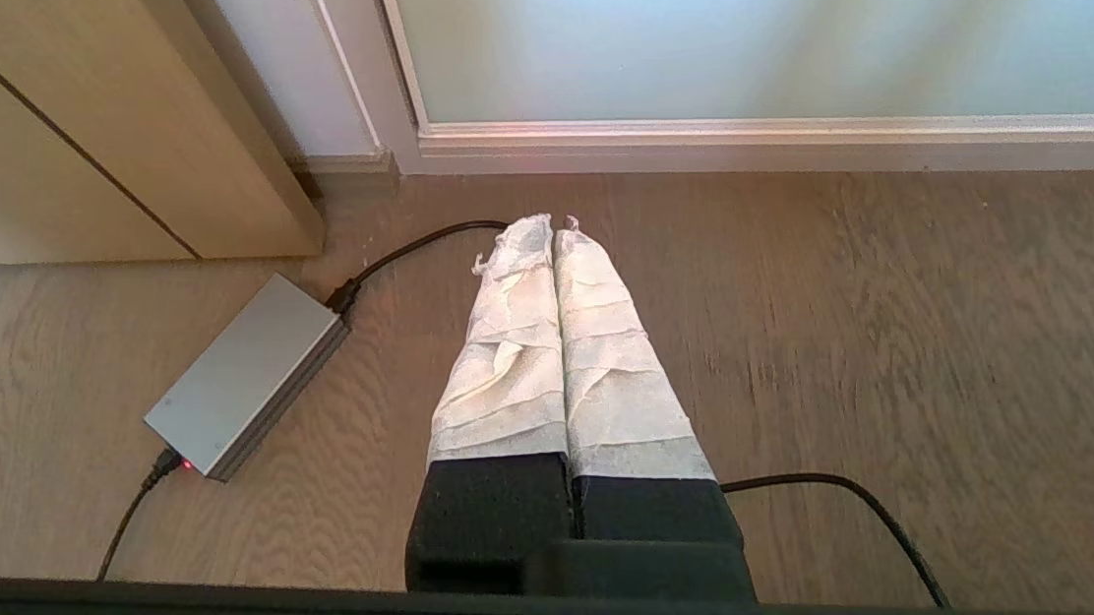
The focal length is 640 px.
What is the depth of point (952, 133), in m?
0.75
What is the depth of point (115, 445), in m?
0.74
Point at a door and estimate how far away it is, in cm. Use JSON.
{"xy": [719, 6], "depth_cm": 61.3}
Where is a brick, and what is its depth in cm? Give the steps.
Location: (248, 374)
Edges: (180, 454), (317, 301)
Size in pixels = √((317 - 180)² + (454 - 301)²) = 205 px
True size ≈ 21.3 cm
Distance from the camera = focal length · true size / size in pixels = 640 · 21.3 / 205 = 66.5 cm
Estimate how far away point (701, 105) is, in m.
0.74
